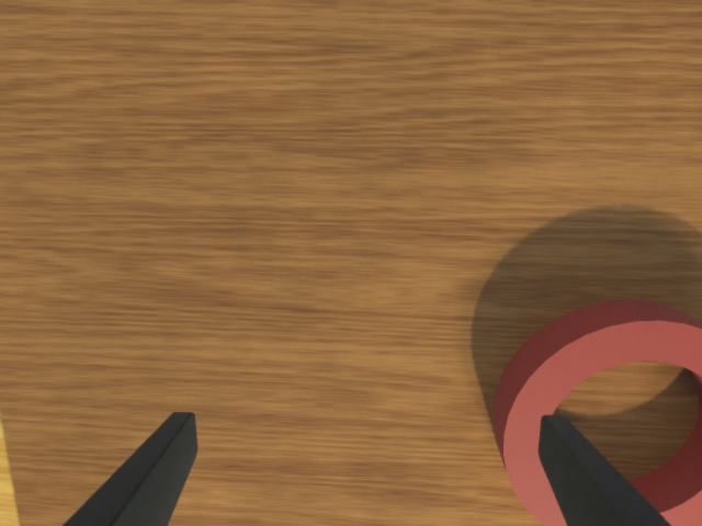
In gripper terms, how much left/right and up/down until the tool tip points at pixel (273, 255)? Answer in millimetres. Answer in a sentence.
The alignment correction needed for pixel (273, 255) in the gripper's frame is 41 millimeters to the left and 17 millimeters up.

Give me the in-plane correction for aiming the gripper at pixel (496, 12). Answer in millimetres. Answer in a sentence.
Getting the TCP in line with pixel (496, 12) takes 49 millimeters to the right and 115 millimeters up.

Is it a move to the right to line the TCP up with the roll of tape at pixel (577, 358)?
yes

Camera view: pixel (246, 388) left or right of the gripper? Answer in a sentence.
To center on pixel (246, 388), the arm must translate left.

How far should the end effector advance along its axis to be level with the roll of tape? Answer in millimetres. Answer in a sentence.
The roll of tape lies ahead of the gripper tips, along the gripper axis, by 85 millimeters.

